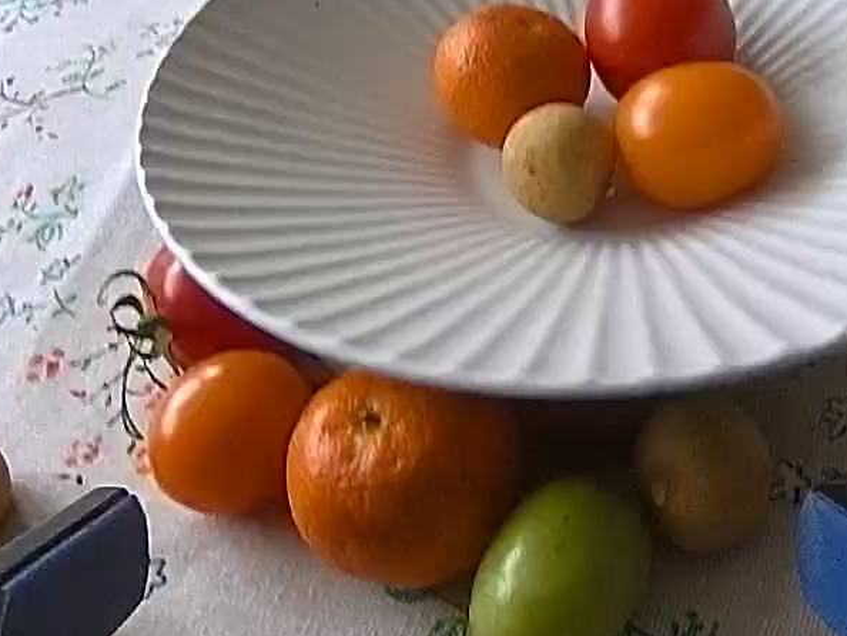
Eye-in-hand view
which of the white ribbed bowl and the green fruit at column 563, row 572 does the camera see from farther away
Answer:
The white ribbed bowl.
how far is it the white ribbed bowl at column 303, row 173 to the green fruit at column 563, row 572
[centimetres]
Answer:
11.4 cm.
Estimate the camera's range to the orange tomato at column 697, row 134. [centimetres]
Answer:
22.0 cm.
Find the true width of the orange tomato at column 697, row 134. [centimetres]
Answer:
3.6 cm.
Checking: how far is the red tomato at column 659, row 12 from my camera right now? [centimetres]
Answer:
24.0 cm.
